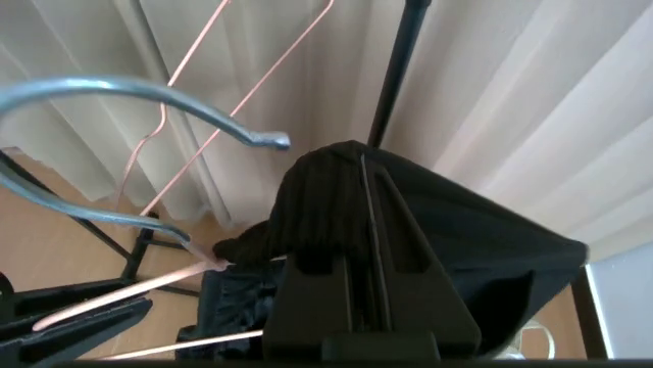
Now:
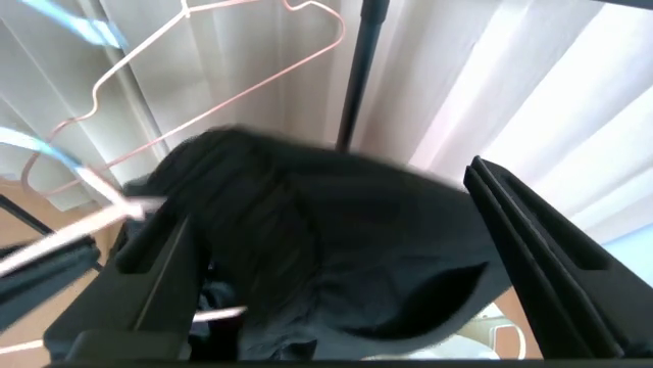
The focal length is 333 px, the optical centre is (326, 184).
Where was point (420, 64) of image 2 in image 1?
[453, 58]
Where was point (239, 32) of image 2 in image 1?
[270, 24]
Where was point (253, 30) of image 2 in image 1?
[284, 22]
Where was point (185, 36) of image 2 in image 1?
[216, 28]
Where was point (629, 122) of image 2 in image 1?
out of view
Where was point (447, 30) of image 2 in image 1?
[484, 22]
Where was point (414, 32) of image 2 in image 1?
[449, 24]
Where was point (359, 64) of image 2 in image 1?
[398, 55]
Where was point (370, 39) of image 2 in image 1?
[412, 28]
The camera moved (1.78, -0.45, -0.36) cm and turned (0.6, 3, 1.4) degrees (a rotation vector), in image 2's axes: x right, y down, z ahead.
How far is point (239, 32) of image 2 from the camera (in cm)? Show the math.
Match in image 1: (270, 24)
Lens distortion: small
With the camera's turn undone = (270, 24) rotated by (-0.6, -3, -1.4) degrees = (248, 28)
Parallax in x = 248 − 239 = 9 px, too small to triangulate
Depth ≈ 58.4 cm
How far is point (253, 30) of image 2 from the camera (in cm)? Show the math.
Match in image 1: (284, 22)
Lens distortion: small
With the camera's turn undone = (284, 22) rotated by (-0.6, -3, -1.4) degrees = (262, 26)
Parallax in x = 262 − 253 = 9 px, too small to triangulate
Depth ≈ 58.3 cm
